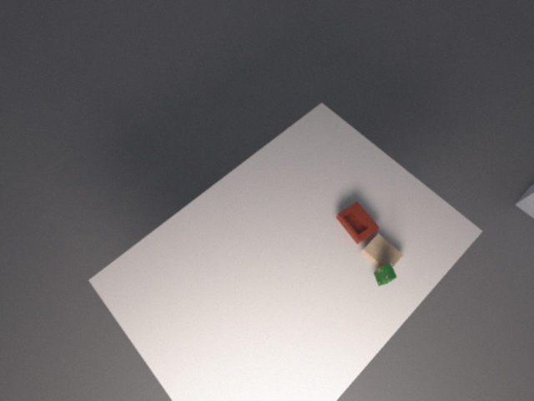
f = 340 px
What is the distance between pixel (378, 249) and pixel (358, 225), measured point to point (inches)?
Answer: roughly 3.9 inches
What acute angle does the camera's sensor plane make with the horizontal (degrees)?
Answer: roughly 26 degrees
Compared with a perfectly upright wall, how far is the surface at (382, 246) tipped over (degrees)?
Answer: roughly 90 degrees
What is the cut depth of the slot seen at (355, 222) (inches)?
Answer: roughly 0.6 inches
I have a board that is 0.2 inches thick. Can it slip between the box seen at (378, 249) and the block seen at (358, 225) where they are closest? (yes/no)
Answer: yes
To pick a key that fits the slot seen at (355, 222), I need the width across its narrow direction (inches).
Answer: roughly 1.6 inches
